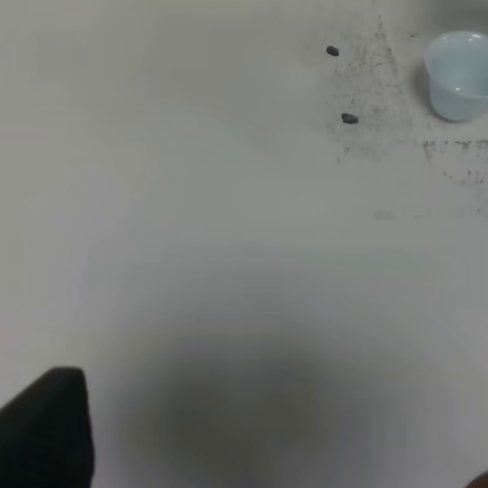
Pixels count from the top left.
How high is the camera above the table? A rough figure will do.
328 millimeters
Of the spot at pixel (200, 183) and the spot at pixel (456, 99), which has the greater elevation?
the spot at pixel (456, 99)
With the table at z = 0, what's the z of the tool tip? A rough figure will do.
208 millimeters
